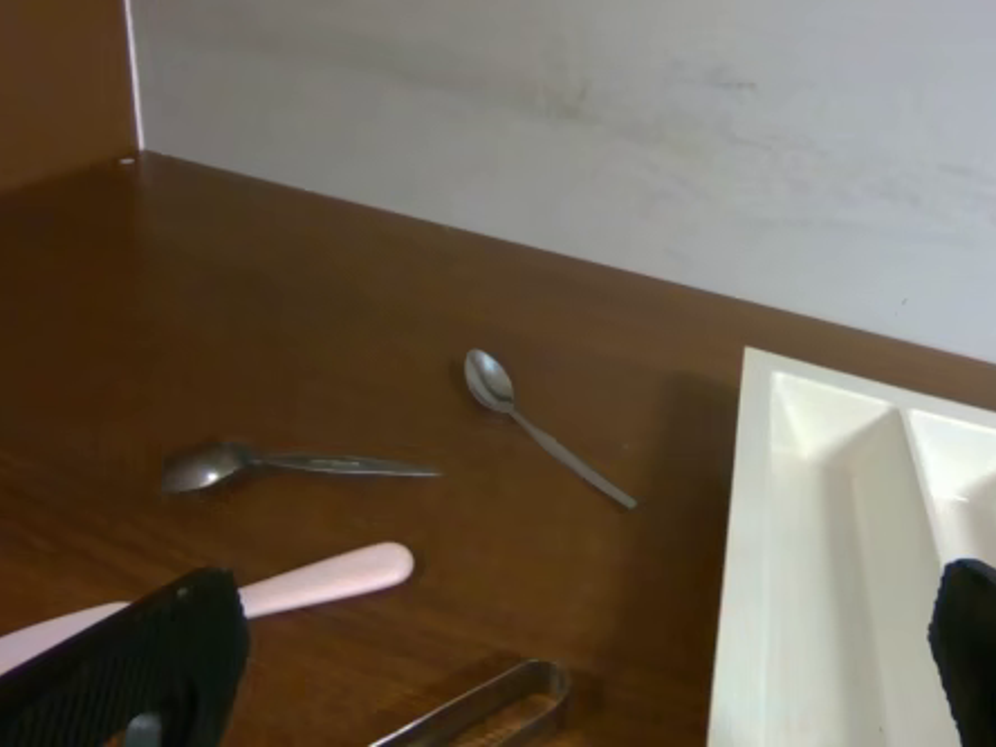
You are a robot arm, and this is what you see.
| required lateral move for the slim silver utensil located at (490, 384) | left |
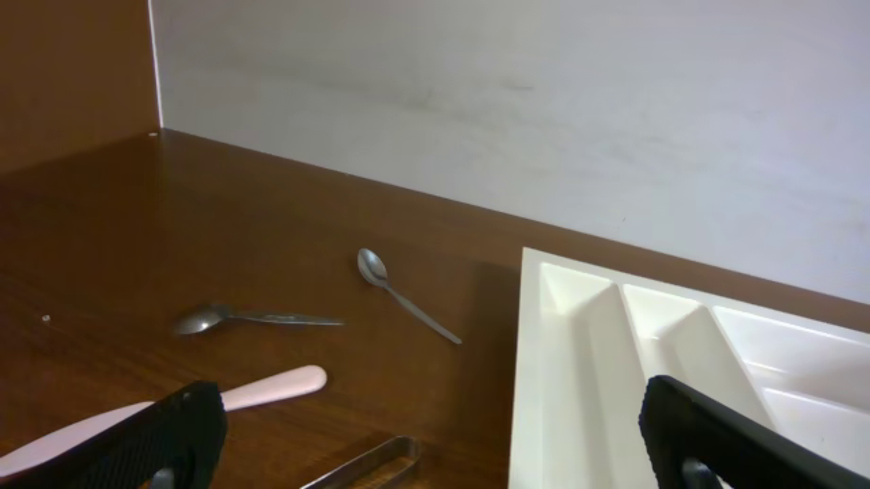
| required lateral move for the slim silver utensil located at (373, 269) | left |
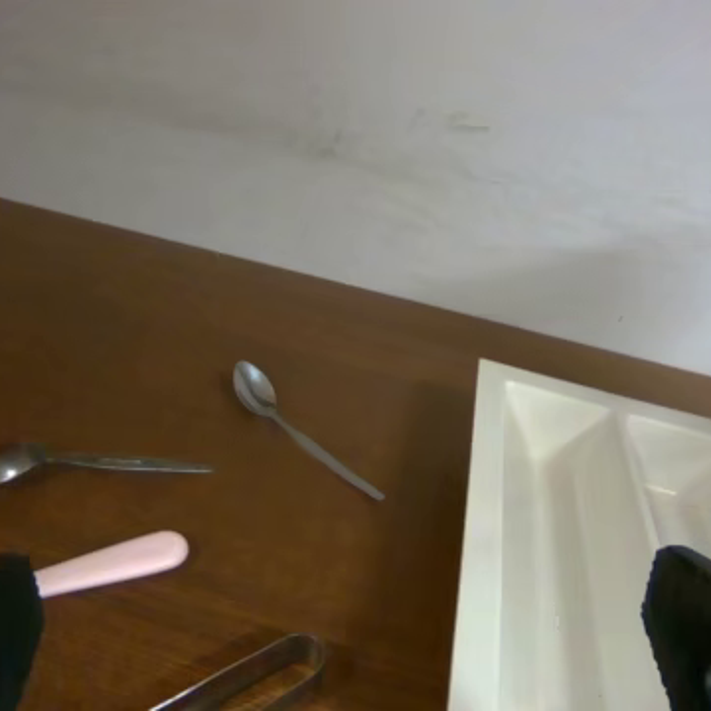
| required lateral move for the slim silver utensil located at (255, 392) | left |
